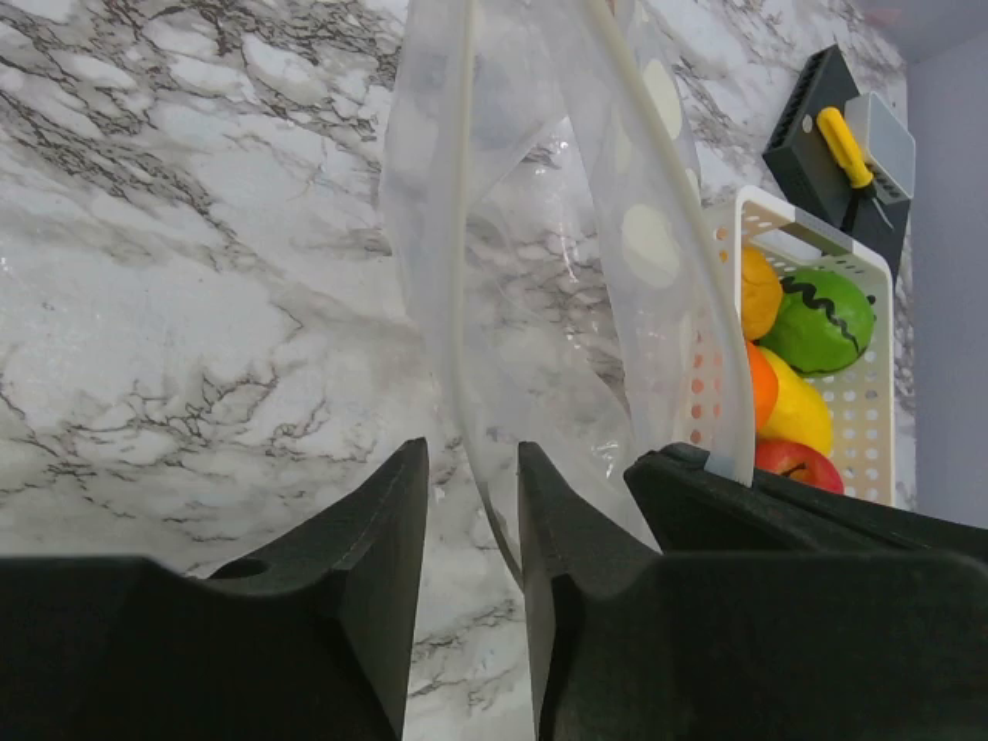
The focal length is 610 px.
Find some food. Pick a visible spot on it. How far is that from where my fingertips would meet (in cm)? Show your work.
Where the fingertips would meet: at (471, 454), depth ≈ 14.9 cm
Food: at (814, 318), depth ≈ 42.3 cm
Forward = object depth − fingertip depth = 42.3 − 14.9 = 27.4 cm
Right of the fingertips ≈ 22.9 cm
Down from the fingertips ≈ -6.1 cm
Distance = √(forward² + right² + down²) = √(27.4² + 22.9² + (-6.1)²) = 36.2 cm
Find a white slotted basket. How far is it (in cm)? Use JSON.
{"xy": [788, 232], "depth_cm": 39.4}
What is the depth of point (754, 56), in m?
0.525
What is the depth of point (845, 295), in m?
0.426
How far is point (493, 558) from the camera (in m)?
0.329
